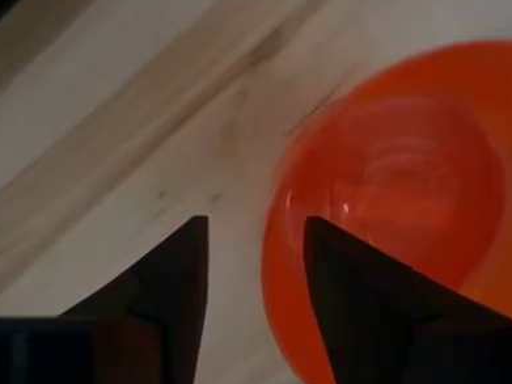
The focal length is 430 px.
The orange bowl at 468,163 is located 86 mm from the end effector's fingertips.
